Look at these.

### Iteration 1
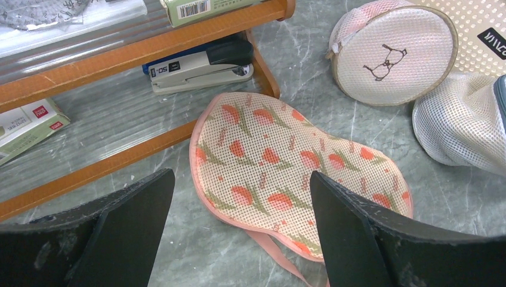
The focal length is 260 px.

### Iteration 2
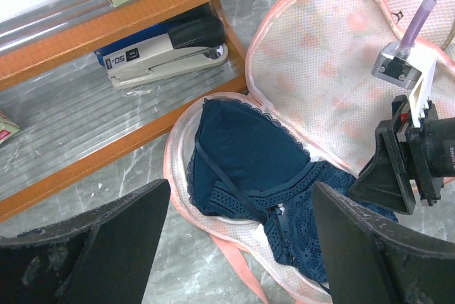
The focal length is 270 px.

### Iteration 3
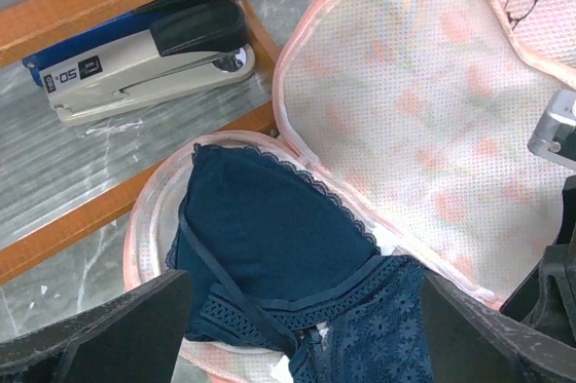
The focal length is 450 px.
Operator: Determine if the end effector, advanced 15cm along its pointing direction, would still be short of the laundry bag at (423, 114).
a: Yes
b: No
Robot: a
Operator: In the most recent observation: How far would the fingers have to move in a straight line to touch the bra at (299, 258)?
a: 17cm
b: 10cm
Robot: a
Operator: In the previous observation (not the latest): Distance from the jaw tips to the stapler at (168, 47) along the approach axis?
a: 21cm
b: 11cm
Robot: a
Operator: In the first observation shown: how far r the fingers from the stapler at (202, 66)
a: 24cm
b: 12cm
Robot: a
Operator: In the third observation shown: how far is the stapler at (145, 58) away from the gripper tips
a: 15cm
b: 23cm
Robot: b
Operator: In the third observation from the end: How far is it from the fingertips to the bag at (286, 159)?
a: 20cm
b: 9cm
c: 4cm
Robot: a
